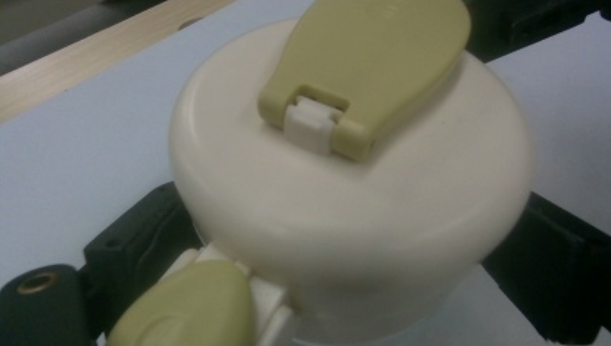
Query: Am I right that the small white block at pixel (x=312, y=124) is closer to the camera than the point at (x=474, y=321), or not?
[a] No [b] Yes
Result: b
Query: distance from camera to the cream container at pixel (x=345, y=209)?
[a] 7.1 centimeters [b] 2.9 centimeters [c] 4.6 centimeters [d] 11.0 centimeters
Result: c
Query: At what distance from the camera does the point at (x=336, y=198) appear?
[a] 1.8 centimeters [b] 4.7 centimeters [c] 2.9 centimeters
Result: b
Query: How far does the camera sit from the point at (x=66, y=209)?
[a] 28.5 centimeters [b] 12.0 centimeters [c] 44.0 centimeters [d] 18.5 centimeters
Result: d
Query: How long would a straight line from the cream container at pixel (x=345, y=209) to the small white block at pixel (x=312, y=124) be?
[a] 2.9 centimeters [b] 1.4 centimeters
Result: b
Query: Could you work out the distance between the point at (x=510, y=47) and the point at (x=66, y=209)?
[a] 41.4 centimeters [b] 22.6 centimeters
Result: b
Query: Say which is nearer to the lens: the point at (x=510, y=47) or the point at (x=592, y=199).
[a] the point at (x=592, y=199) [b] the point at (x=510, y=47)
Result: b
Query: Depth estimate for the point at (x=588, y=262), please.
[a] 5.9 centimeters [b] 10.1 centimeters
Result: a
